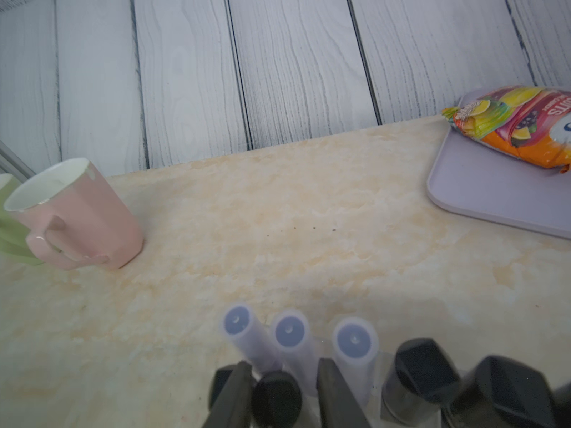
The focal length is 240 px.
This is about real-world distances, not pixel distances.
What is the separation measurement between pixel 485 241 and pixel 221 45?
0.404 meters

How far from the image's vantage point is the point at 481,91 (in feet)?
1.180

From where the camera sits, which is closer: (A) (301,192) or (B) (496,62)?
(A) (301,192)

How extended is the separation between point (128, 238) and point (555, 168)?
459 millimetres

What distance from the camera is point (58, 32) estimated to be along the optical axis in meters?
0.380

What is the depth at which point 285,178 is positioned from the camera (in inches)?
13.52

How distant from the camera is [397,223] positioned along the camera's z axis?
0.247m

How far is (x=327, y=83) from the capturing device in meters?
0.378

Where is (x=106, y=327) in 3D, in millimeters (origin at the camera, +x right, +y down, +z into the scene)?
(-181, 108, 236)

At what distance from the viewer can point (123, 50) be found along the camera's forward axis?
0.383m

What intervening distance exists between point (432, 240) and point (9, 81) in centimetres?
67.2

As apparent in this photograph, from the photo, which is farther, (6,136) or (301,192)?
(6,136)

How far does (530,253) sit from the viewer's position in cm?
19.8

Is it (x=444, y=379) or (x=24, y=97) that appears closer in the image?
(x=444, y=379)

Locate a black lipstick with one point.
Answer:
(276,398)

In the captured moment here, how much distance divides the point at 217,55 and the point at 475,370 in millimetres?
433

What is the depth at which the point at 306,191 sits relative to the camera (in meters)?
0.312

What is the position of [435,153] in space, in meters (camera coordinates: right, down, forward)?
(0.189, -0.070, 0.309)
